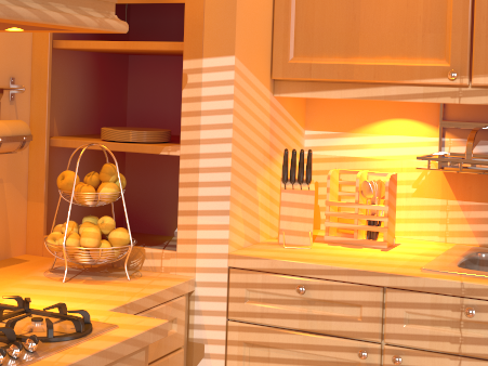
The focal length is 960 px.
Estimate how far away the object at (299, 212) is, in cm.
290.2
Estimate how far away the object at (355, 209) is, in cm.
297.5
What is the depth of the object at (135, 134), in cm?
303.3
